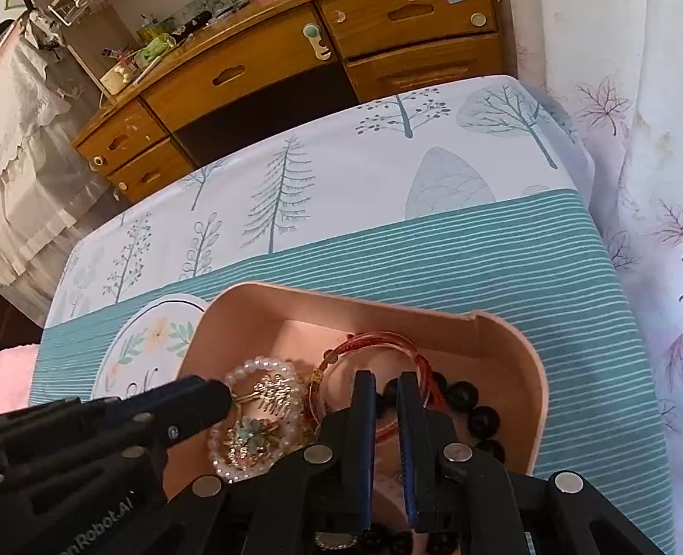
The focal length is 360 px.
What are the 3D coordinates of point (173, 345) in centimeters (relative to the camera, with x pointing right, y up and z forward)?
(-13.5, -5.2, 26.1)

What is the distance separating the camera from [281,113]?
2.631 ft

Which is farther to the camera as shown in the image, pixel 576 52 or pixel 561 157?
pixel 576 52

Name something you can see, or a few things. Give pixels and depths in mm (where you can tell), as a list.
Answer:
- beaded red cord (385, 343)
- pink tray (508, 345): 130 mm
- black bead bracelet (476, 410)
- white pearl bracelet (257, 366)

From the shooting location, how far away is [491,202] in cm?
21.3

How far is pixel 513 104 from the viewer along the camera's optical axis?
10.00 inches

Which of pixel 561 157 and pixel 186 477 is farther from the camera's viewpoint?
pixel 561 157

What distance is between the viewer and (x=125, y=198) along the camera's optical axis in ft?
3.52

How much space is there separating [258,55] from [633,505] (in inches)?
34.72

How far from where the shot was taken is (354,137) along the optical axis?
11.92 inches

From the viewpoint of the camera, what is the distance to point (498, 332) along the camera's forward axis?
0.426 ft

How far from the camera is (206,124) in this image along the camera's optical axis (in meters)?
0.83

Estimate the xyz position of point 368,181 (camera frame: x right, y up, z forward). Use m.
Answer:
(0.019, 0.073, 0.265)

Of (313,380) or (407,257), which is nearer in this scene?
(313,380)

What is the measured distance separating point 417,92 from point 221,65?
1.969 feet

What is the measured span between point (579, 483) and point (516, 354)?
0.08m

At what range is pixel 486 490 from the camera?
0.06 meters

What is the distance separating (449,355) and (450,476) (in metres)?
0.11
